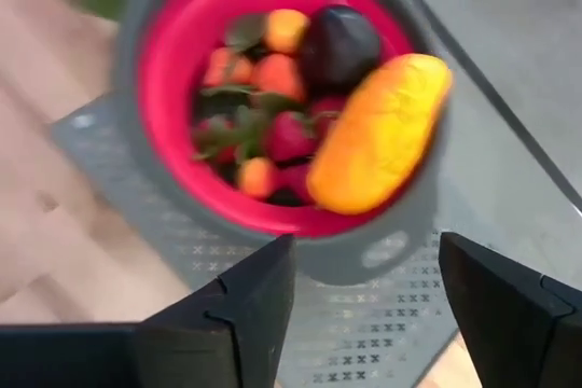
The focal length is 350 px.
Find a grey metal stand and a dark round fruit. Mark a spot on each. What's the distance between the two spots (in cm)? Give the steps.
Grey metal stand: at (356, 324), depth ≈ 27.6 cm
Dark round fruit: at (340, 45), depth ≈ 21.9 cm
Offset in the image plane ≈ 19.6 cm
Depth offset = 27.6 - 21.9 = 5.7 cm
Distance = √(offset in the image plane² + depth offset²) = √(19.6² + 5.7²) = 20.4 cm
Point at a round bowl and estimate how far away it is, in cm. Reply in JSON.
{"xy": [178, 140], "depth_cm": 21.5}
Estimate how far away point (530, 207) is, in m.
1.636
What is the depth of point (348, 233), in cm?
20.3
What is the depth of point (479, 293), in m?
0.083
